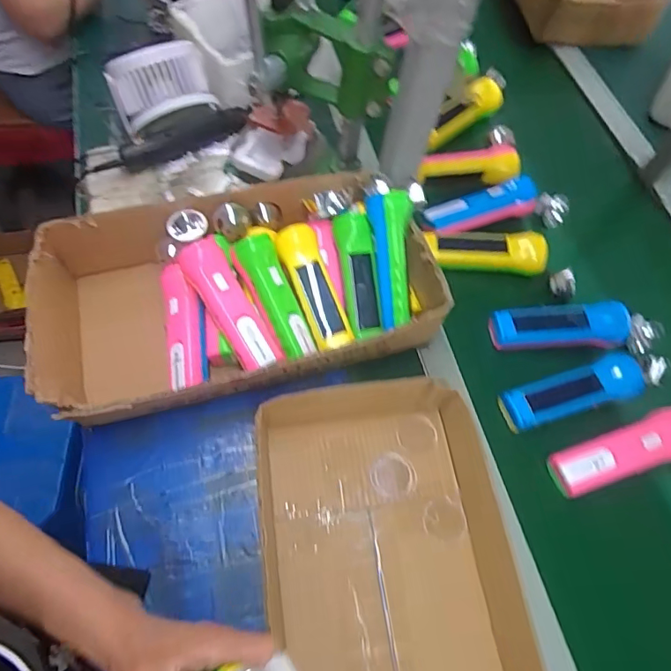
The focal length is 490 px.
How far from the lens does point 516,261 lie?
0.649m

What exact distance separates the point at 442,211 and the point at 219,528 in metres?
0.494

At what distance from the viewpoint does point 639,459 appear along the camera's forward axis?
0.540 m

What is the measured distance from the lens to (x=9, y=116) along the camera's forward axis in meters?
1.057

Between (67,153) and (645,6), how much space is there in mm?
1154

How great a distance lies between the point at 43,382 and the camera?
452 mm

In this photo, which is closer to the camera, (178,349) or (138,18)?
(178,349)

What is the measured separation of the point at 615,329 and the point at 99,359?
642mm

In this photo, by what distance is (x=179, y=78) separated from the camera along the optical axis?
0.697m

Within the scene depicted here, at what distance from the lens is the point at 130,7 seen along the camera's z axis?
887mm

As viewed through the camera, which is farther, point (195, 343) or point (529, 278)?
point (529, 278)

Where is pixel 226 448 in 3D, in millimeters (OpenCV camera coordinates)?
(-121, 124, 531)

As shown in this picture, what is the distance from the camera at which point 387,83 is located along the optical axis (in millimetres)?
549

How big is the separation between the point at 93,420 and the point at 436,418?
1.194 ft

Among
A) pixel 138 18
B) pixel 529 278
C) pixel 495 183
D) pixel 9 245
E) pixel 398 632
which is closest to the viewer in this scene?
pixel 398 632

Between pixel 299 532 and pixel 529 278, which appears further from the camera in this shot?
pixel 529 278

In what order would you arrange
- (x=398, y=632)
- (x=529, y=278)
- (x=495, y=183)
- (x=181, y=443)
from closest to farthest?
(x=398, y=632), (x=181, y=443), (x=529, y=278), (x=495, y=183)

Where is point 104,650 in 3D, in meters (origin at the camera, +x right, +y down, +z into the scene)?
(-0.167, 0.228, 0.341)

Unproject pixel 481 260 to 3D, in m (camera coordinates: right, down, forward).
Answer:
(0.189, -0.097, 0.653)

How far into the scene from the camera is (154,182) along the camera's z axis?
70.0cm

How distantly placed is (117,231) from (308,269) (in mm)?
227

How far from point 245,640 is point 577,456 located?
15.34 inches

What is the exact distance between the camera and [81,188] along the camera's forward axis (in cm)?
68.0
